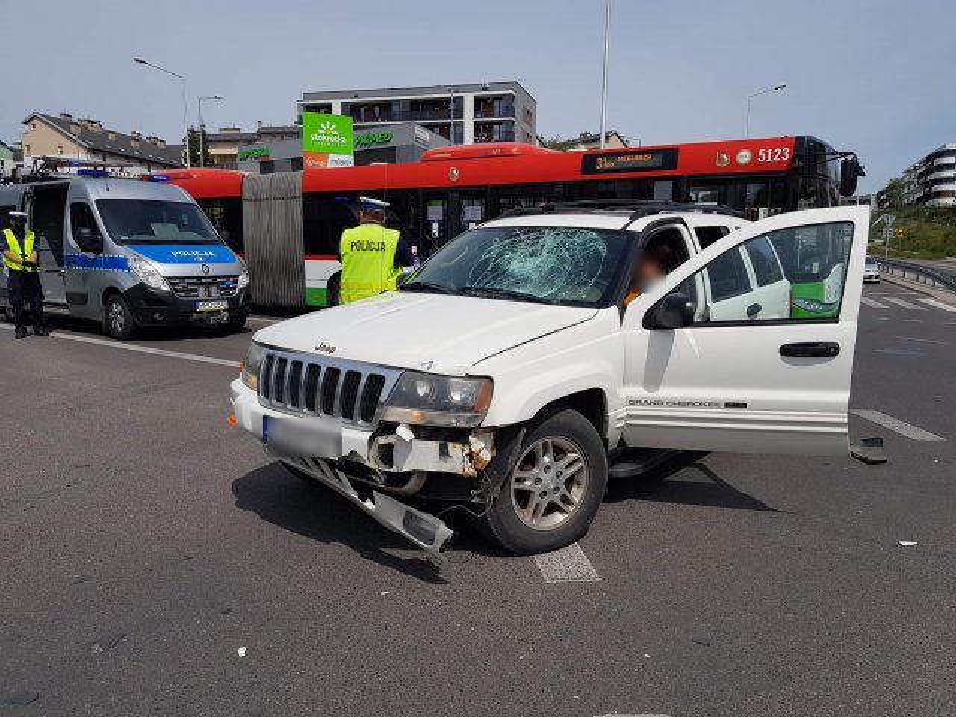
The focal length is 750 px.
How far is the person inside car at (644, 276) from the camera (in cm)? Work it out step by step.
Opposite edges: (649, 247), (625, 307)
True span ≈ 40.2 cm
Apparent span = √((649 − 625)² + (307 − 247)²) = 65 px
Distance from the camera = focal length × true span / apparent span = 750 × 40.2 / 65 = 463.8 cm
